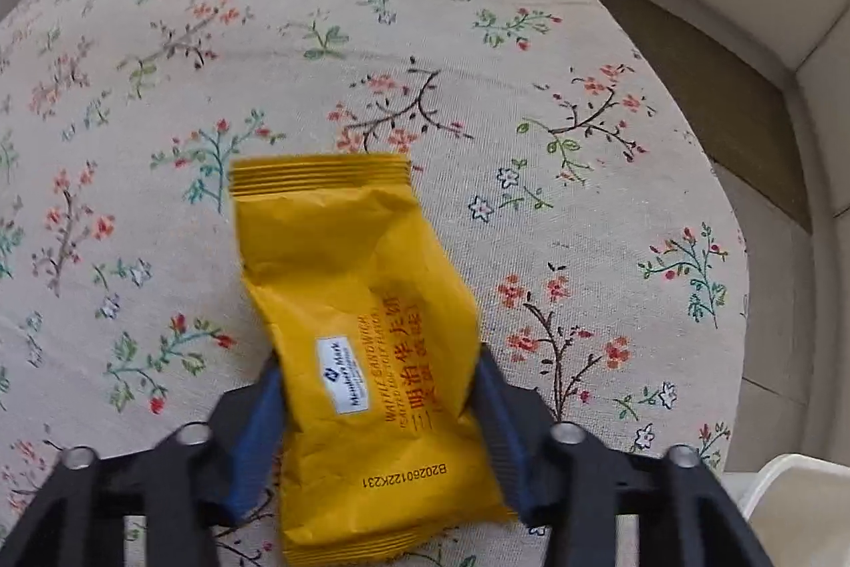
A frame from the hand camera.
Would the yellow packet go between two walls 30 millimetres apart? Reply YES or NO.
NO
how far away is the yellow packet from the camera in this shot
Close to 115 millimetres.
